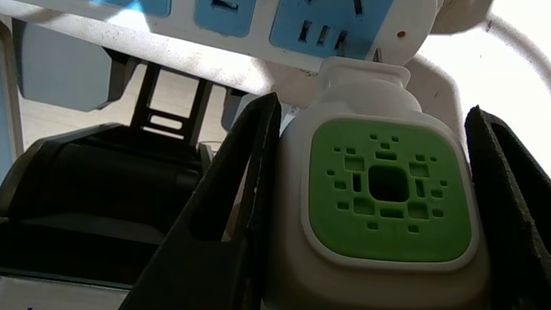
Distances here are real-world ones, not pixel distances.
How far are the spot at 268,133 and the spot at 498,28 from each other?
131 millimetres

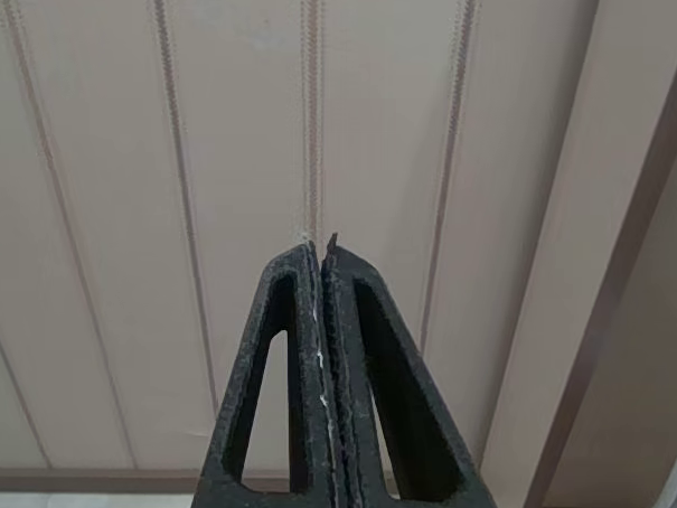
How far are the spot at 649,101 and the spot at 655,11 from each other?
50 millimetres

